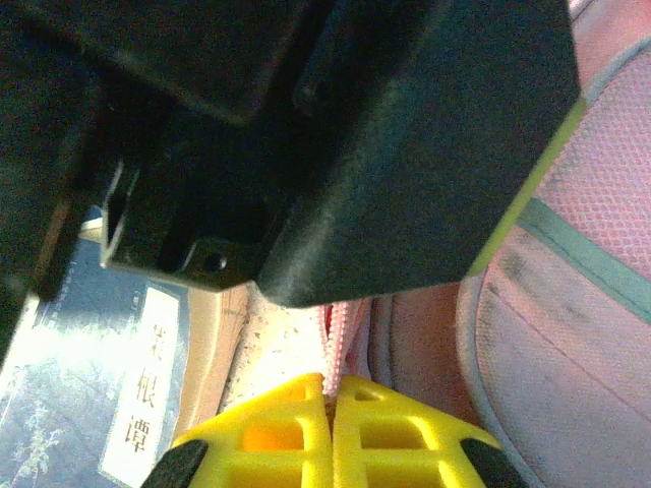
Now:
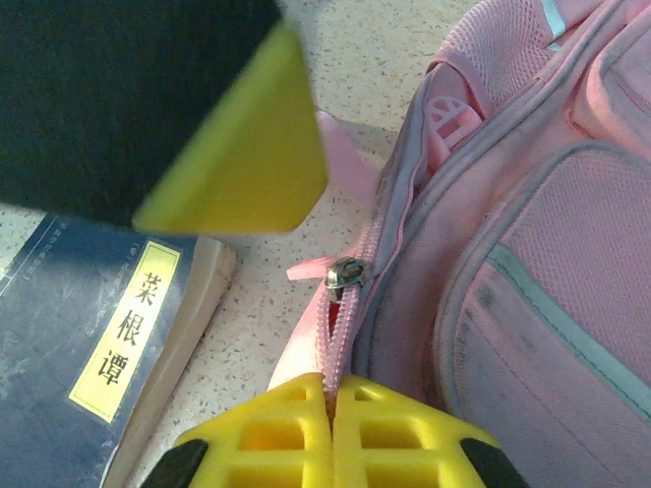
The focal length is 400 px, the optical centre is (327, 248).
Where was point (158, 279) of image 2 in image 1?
[163, 331]
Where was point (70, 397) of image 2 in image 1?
[103, 467]
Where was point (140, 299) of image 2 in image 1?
[151, 354]
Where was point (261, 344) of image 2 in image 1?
hidden
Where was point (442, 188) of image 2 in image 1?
hidden
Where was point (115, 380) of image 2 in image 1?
[141, 447]
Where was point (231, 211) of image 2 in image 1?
moved
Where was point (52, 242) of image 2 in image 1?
[61, 299]
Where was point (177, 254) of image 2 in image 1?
[176, 302]
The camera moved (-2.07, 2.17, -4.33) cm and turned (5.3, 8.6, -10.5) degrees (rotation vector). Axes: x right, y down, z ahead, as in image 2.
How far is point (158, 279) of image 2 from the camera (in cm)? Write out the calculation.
Same point in image 1: (163, 331)
Lens distortion: small
With the camera's turn undone = (163, 331) rotated by (-5.3, -8.6, 10.5) degrees = (66, 338)
Parallax in x = 66 - 158 = -92 px
Pixels from centre = 66 - 327 = -261 px
Depth = (focal length · move right - pixels from centre · move ahead) / parallax = (400 · (-2.07) - (-261) · (-4.33)) / (-92) = (-828 - 1130.13) / (-92) = -1958.13 / (-92) = 21.3 cm
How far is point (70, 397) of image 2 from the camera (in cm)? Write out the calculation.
Same point in image 1: (103, 467)
Lens distortion: small
With the camera's turn undone = (103, 467) rotated by (-5.3, -8.6, 10.5) degrees = (-49, 488)
Parallax in x = -49 - 70 = -119 px
Pixels from centre = -49 - 327 = -376 px
Depth = (focal length · move right - pixels from centre · move ahead) / parallax = (400 · (-2.07) - (-376) · (-4.33)) / (-119) = (-828 - 1628.08) / (-119) = -2456.08 / (-119) = 20.6 cm
